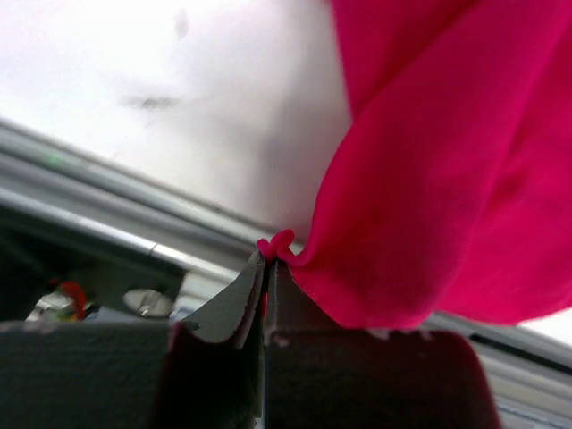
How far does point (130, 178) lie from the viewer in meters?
0.152

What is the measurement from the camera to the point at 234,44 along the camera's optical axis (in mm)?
97

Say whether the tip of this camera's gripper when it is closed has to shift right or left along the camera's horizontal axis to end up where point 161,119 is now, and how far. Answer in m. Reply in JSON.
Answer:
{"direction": "left", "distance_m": 0.037}

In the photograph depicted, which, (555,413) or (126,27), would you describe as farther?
(555,413)

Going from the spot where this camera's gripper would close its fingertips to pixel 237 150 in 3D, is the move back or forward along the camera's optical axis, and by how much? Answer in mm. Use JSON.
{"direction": "back", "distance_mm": 24}

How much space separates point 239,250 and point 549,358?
21.2 cm

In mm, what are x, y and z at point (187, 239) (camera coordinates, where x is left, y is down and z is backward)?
(51, 11, -187)

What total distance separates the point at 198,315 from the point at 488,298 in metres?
0.140

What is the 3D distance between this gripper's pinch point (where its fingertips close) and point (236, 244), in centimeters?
4.3

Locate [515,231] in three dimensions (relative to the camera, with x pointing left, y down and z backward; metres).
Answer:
(-0.089, 0.005, -0.135)

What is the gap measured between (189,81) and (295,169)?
0.046 metres

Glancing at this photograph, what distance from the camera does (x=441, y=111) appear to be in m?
0.103

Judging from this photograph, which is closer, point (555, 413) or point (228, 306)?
point (228, 306)

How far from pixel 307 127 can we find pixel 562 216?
0.099m

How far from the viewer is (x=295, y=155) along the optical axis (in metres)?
0.123

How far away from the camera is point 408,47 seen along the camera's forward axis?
0.093 meters

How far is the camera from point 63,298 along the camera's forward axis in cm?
22.1

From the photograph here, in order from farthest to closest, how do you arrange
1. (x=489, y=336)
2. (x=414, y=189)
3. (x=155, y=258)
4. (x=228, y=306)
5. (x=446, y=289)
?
(x=489, y=336)
(x=155, y=258)
(x=446, y=289)
(x=414, y=189)
(x=228, y=306)

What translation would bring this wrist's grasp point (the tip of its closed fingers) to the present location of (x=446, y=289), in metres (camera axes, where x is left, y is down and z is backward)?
(-0.077, 0.014, -0.005)

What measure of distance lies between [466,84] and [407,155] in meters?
0.027

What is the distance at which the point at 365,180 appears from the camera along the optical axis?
125 mm

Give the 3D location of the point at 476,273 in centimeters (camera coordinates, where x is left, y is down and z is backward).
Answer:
(-8.4, 2.4, -15.2)

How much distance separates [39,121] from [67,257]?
91 mm

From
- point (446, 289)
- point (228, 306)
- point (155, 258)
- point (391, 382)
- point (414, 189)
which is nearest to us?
point (391, 382)

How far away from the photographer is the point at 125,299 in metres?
0.221

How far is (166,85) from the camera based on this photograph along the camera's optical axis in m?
0.110
